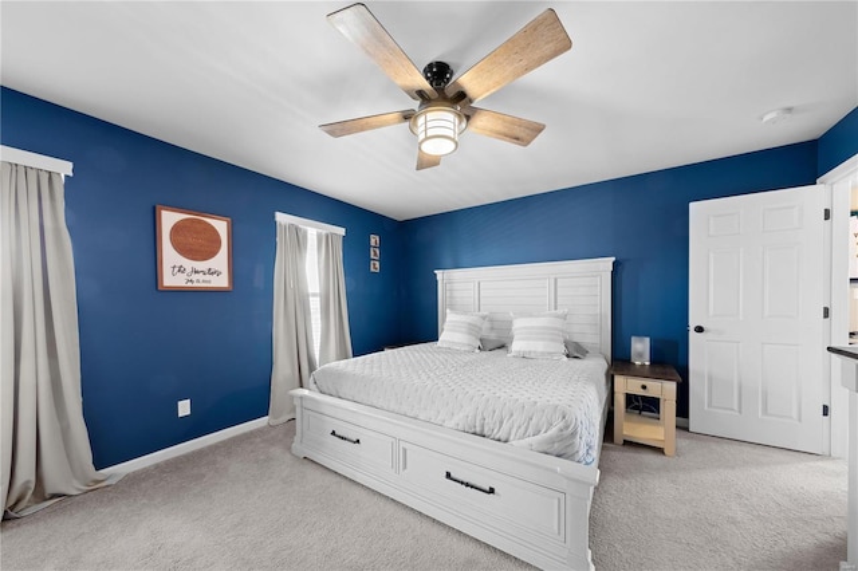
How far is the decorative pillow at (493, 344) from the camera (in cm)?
367.8
